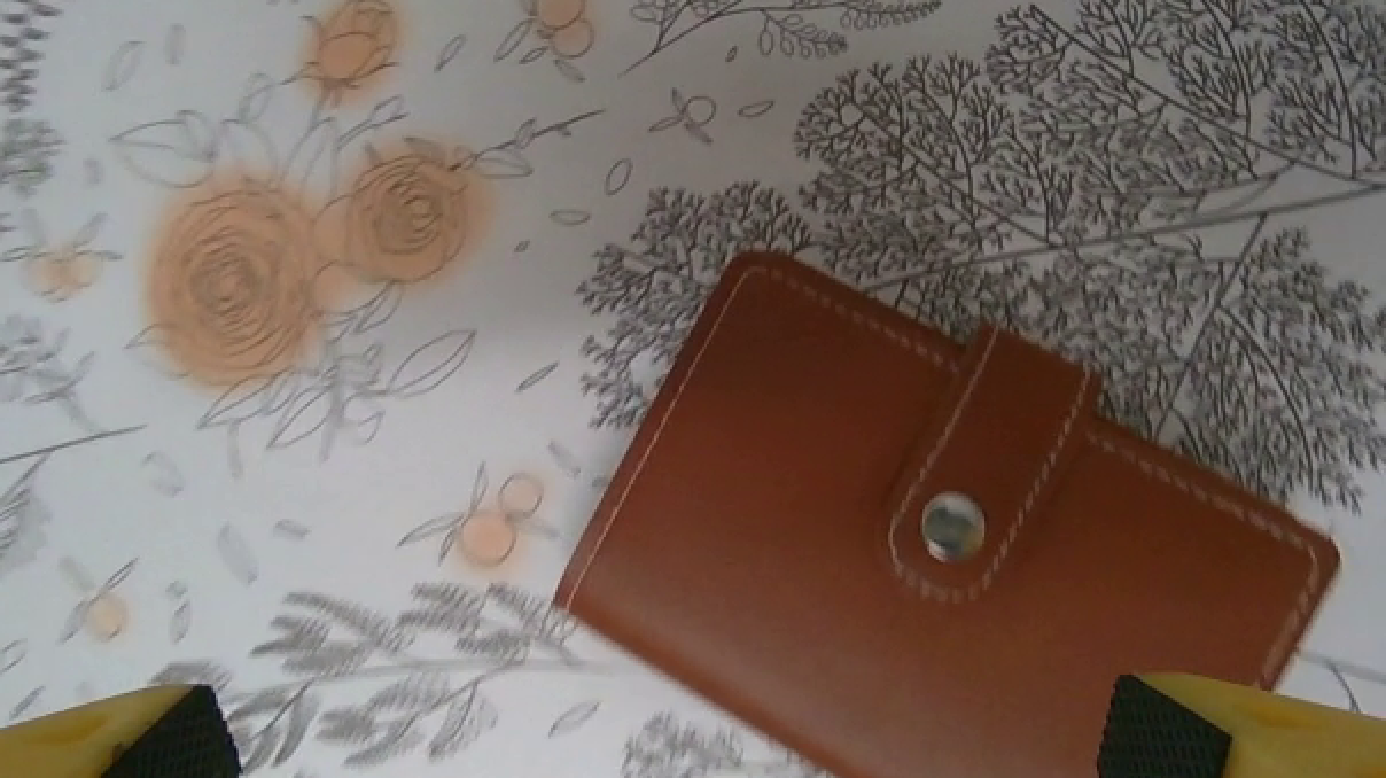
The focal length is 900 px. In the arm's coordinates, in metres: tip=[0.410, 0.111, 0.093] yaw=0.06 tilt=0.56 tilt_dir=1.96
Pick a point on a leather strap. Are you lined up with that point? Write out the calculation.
Leather strap: pixel (1001, 437)
Going straight down, the gripper lands at: (735, 621)
Offset right in the image ~ 0.043 m
Offset up in the image ~ 0.029 m
Image right, in the arm's axes = (cos(yaw), sin(yaw)) = (cos(0.06), sin(0.06)) = (0.998, 0.060)
Image up, in the arm's axes = (-sin(yaw), cos(yaw)) = (-0.060, 0.998)
Move = offset right * image right + offset up * image up = 0.043 * (0.998, 0.060) + 0.029 * (-0.060, 0.998) = (0.041, 0.032) m
New position = tip + move = (0.410, 0.111) + (0.041, 0.032) = (0.451, 0.143) m
Length of the move = sqrt(0.041**2 + 0.032**2) = 0.052 m
Lined up (within 0.02 m)? 0.052 >= 0.02, so no
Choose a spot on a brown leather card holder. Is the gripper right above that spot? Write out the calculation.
Brown leather card holder: pixel (877, 531)
Going straight down, the gripper lands at: (735, 621)
Offset right in the image ~ 0.024 m
Offset up in the image ~ 0.015 m
Image right, in the arm's axes = (cos(yaw), sin(yaw)) = (cos(0.06), sin(0.06)) = (0.998, 0.060)
Image up, in the arm's axes = (-sin(yaw), cos(yaw)) = (-0.060, 0.998)
Move = offset right * image right + offset up * image up = 0.024 * (0.998, 0.060) + 0.015 * (-0.060, 0.998) = (0.023, 0.016) m
New position = tip + move = (0.410, 0.111) + (0.023, 0.016) = (0.433, 0.127) m
Length of the move = sqrt(0.023**2 + 0.016**2) = 0.028 m
Lined up (within 0.02 m)? 0.028 >= 0.02, so no
